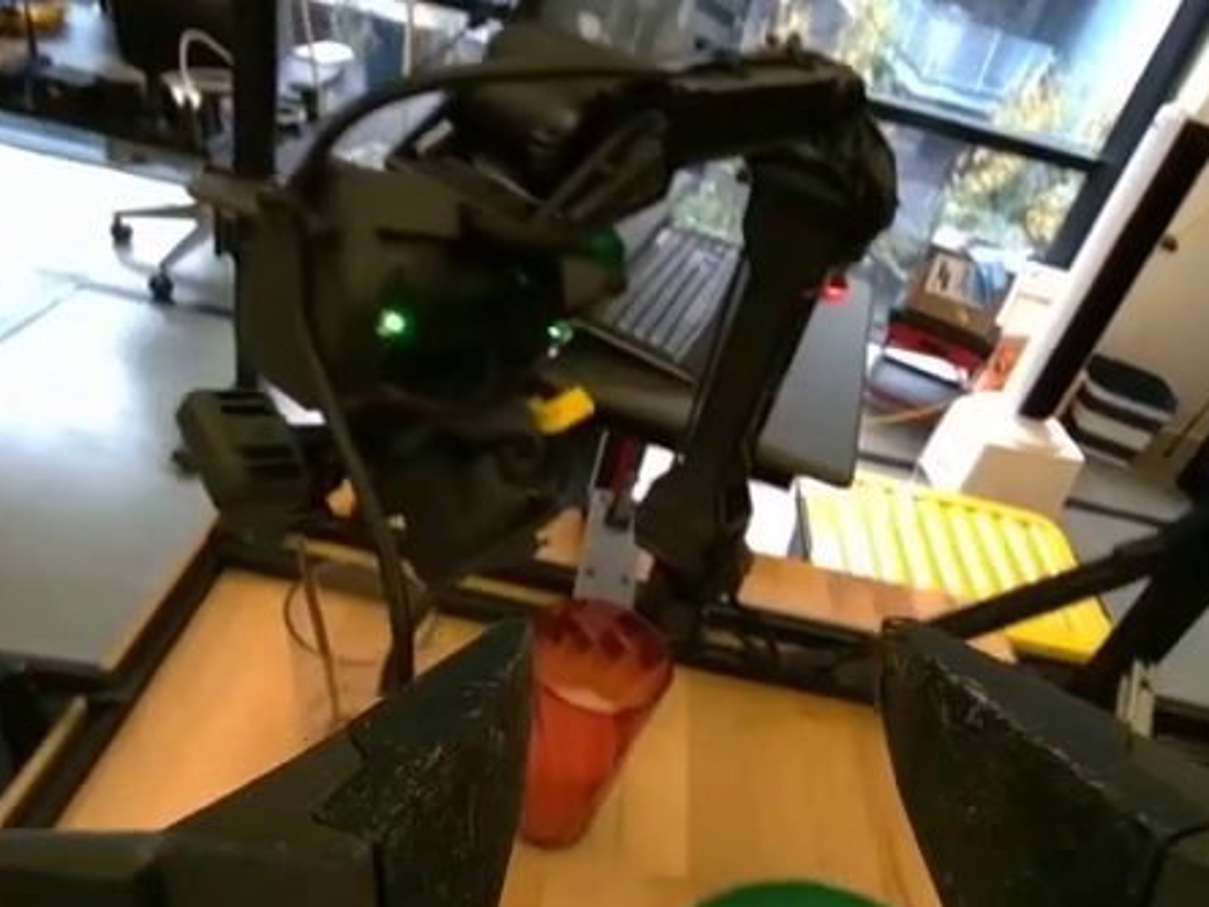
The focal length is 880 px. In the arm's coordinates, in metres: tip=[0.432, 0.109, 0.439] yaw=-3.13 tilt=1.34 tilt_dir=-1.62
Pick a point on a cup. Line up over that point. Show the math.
Cup: pixel (597, 649)
Going straight down, the gripper lands: below the image
Error right in the image ~ 0.041 m
Error up in the image ~ 0.304 m
Image right, in the arm's axes = (cos(yaw), sin(yaw)) = (cos(-3.13), sin(-3.13)) = (-1.000, -0.012)
Image up, in the arm's axes = (-sin(yaw), cos(yaw)) = (0.012, -1.000)
Move = error right * image right + error up * image up = 0.041 * (-1.000, -0.012) + 0.304 * (0.012, -1.000) = (-0.037, -0.304) m
Goal = tip + move = (0.432, 0.109) + (-0.037, -0.304) = (0.395, -0.195) m
Length of the move = sqrt((-0.037)**2 + (-0.304)**2) = 0.306 m
Lined up before the move (within 0.02 m)? 0.306 >= 0.02, so no
